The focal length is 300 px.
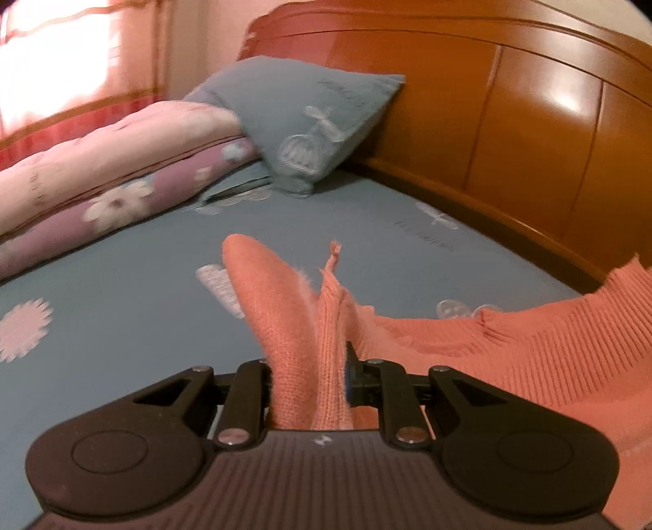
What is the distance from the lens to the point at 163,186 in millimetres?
593

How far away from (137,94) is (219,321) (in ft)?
6.30

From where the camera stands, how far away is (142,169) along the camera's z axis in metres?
0.57

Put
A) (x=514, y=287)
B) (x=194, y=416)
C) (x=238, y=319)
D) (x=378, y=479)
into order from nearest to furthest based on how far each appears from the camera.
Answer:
(x=378, y=479) → (x=194, y=416) → (x=238, y=319) → (x=514, y=287)

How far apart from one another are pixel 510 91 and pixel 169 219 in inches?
31.83

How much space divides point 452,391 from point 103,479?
0.294 feet

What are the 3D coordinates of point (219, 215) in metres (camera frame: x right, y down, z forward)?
(-0.223, -0.126, 0.619)

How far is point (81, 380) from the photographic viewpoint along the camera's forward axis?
0.28 metres

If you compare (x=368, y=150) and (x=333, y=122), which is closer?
(x=333, y=122)

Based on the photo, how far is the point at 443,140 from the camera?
629 millimetres

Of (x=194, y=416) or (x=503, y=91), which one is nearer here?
(x=194, y=416)

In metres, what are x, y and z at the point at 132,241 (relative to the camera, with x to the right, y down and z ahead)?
(-0.389, -0.066, 0.527)

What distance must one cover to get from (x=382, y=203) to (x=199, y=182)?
1.449ft

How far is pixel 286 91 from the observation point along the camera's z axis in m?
0.67

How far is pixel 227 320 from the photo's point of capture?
1.283 ft

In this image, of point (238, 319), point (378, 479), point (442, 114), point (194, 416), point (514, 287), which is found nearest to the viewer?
point (378, 479)

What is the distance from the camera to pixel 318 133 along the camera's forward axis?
65.4 centimetres

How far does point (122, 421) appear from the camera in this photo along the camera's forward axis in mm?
57

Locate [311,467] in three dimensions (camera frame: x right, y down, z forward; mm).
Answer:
(-2, 39, 52)

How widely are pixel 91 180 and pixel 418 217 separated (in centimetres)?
73.8

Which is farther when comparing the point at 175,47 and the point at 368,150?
the point at 175,47

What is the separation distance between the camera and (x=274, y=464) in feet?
0.17

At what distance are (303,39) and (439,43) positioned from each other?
53.5 centimetres
